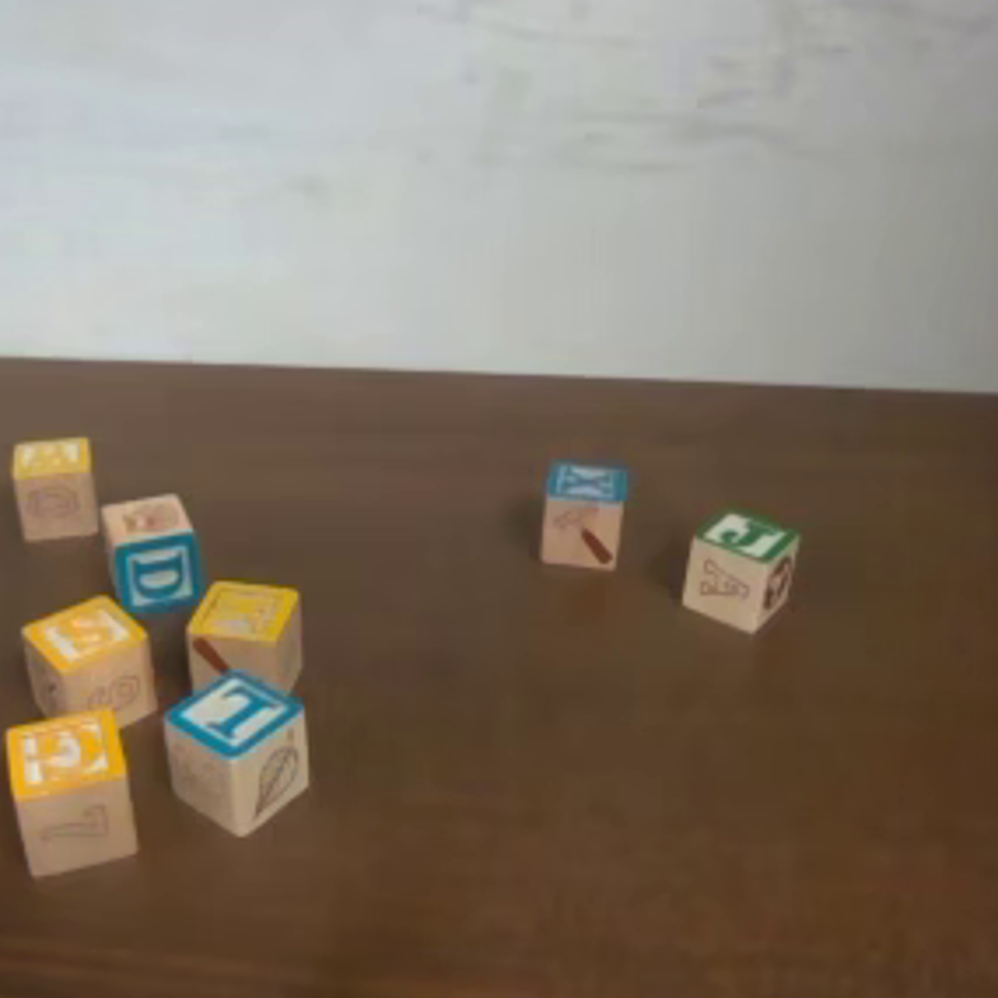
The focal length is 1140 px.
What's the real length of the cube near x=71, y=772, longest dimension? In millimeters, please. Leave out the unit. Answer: 42
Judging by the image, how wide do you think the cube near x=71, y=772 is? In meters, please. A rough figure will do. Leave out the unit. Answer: 0.03
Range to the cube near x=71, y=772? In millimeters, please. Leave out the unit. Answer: 308
